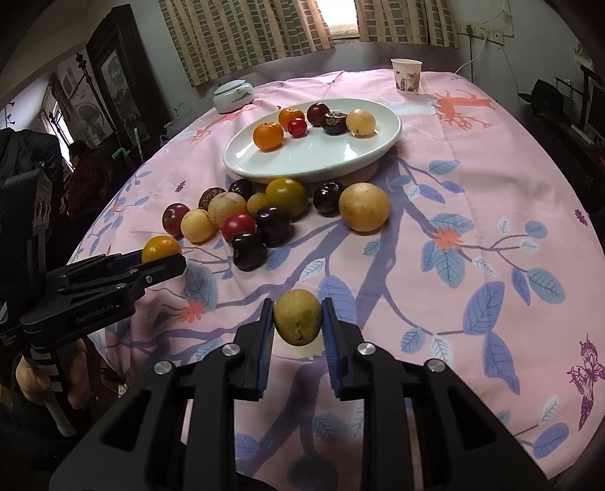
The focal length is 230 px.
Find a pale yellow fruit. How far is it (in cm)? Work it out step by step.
Position in the image: (297, 312)
Endpoints: (273, 317), (321, 317)
Apparent size = 321 − 273 = 48 px
True size ≈ 2.2 cm
Depth = focal length × true size ÷ apparent size = 230 × 2.2 ÷ 48 = 10.5 cm
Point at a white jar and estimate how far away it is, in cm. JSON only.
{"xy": [231, 96], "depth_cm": 57.5}
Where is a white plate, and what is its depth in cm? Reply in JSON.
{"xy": [320, 156], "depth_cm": 28.6}
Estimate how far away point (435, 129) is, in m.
0.274
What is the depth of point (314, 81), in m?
0.594
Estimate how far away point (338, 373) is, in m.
0.070
